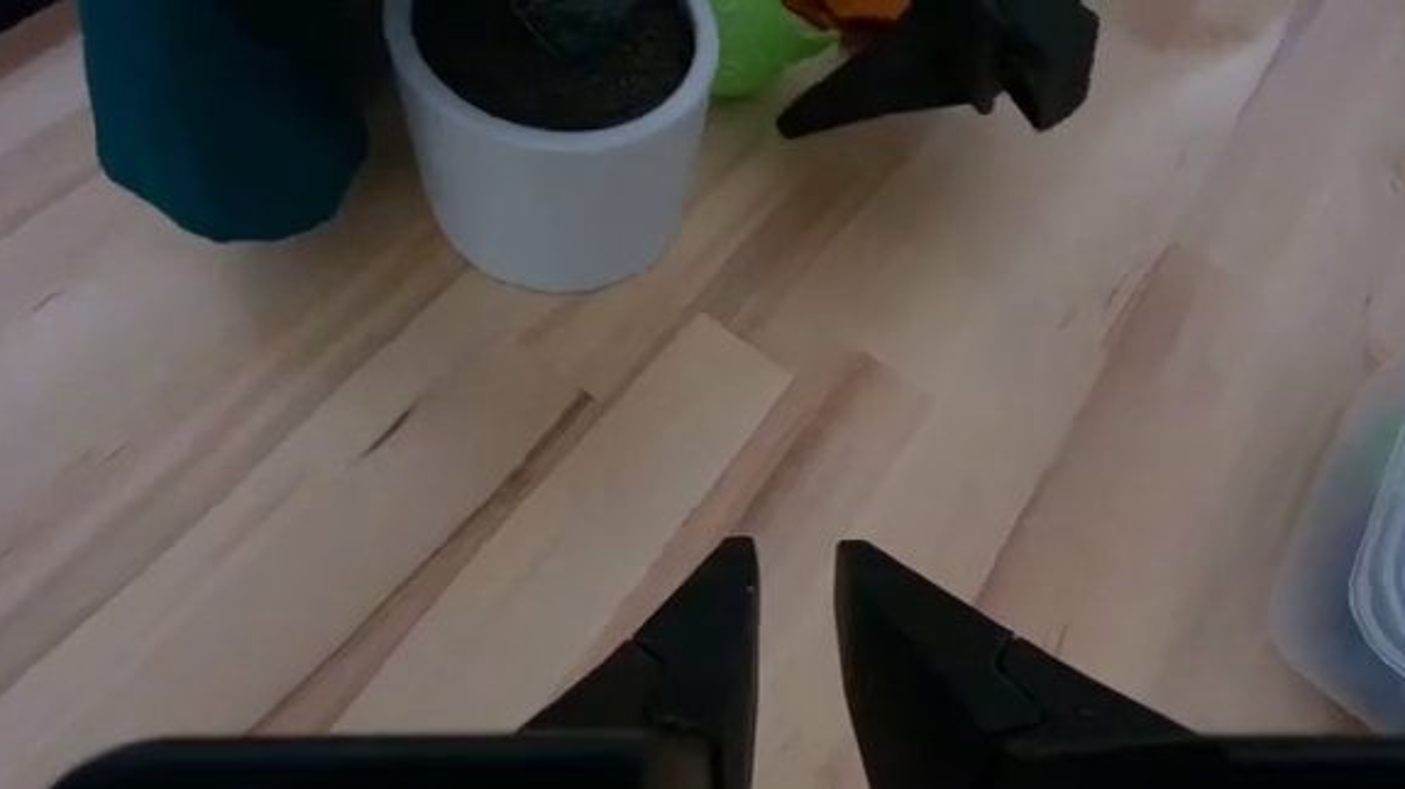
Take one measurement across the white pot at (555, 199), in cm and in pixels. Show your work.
True size ≈ 8.3 cm
Edges: (416, 146), (697, 146)
Size in the image = 697 − 416 = 281 px
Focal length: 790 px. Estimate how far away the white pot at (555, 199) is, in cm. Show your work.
Distance from the camera = focal length × true size / size in the image = 790 × 8.3 / 281 = 23.3 cm
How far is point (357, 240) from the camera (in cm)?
26.8
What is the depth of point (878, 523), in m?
0.267
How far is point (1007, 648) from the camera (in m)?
0.072
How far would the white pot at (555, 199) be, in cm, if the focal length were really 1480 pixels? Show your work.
Distance from the camera = focal length × true size / size in the image = 1480 × 8.3 / 281 = 43.7 cm
